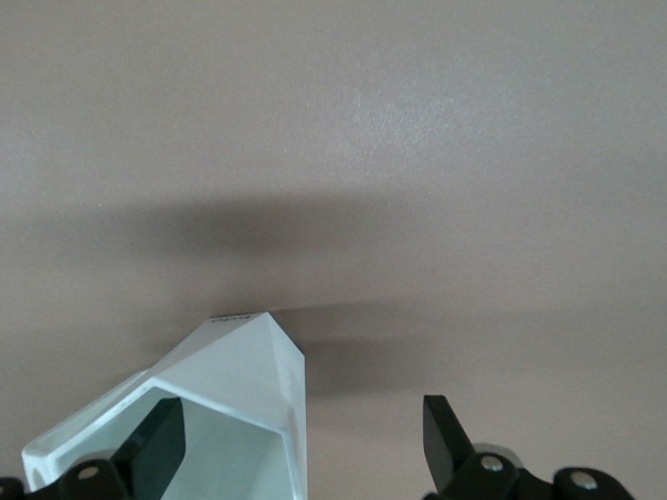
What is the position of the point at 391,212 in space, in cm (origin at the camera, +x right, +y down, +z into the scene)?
(2.9, -1.9, 21.1)

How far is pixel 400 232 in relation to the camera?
0.213 meters

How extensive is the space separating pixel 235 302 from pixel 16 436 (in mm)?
148

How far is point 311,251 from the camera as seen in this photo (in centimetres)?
21.5

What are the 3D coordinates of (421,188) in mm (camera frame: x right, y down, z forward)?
(43, -30, 209)

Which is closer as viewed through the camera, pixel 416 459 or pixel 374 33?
pixel 374 33

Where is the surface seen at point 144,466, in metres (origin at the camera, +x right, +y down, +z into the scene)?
(-0.053, 0.061, 0.119)

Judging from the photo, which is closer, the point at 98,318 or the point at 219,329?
the point at 219,329

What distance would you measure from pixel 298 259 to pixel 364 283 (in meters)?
0.036

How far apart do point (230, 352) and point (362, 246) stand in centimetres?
8.3

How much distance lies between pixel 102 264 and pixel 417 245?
0.160 m

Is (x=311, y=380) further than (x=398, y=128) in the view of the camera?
Yes

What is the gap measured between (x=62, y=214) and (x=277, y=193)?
10.9 cm

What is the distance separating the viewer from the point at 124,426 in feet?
0.556

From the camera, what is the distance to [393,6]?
193 millimetres

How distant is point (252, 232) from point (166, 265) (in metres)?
0.048

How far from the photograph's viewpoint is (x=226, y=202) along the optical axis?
21.1 centimetres

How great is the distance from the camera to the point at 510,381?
0.746 feet

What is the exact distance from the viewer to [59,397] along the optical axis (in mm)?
230

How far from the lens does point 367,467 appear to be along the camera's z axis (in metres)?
0.236

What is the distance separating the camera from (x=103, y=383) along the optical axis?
22.9 centimetres
